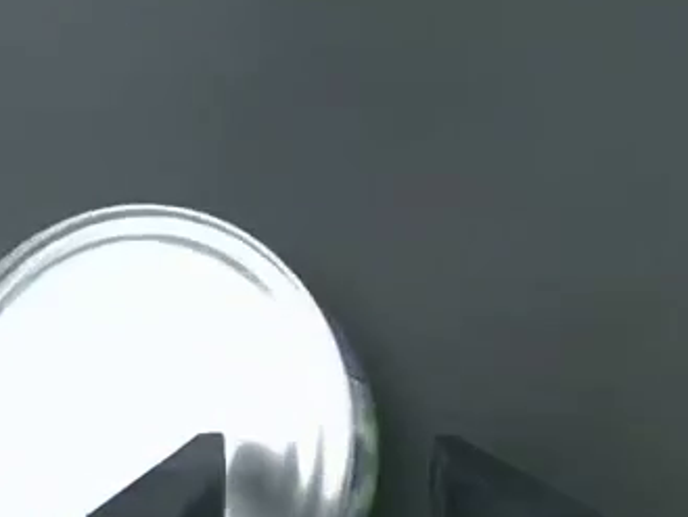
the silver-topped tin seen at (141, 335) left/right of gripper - Left
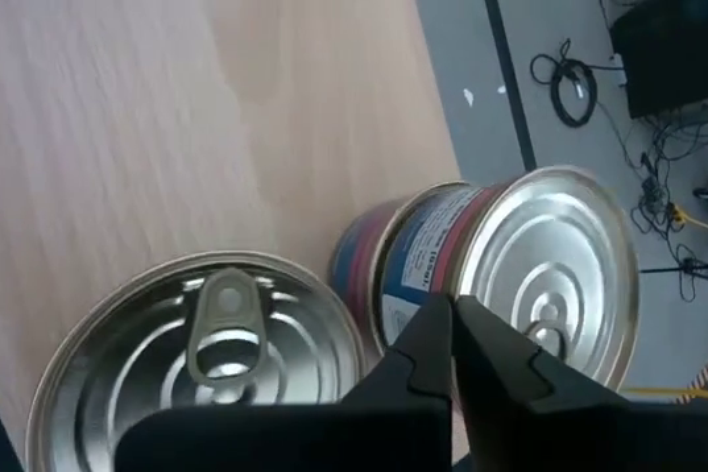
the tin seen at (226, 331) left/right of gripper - Left
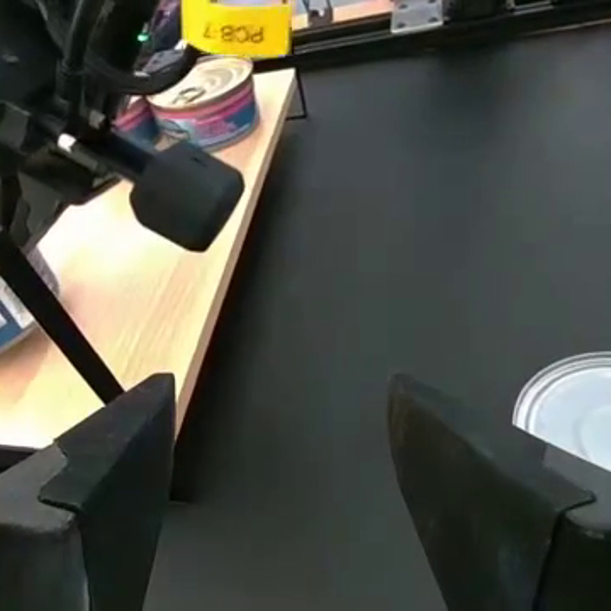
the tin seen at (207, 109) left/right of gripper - Left
